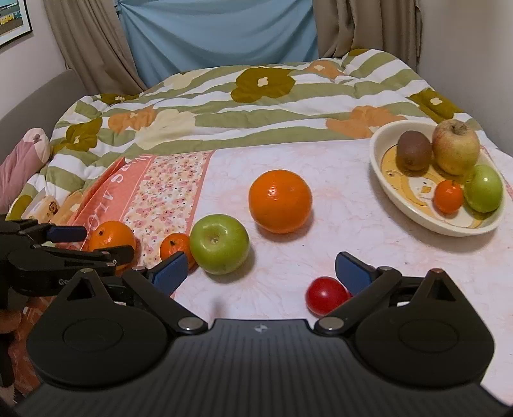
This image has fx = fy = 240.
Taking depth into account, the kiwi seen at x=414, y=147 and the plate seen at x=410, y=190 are 54 mm apart.
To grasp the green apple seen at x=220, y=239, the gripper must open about 51 mm.
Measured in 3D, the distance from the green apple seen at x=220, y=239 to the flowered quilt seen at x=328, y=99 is 711 mm.
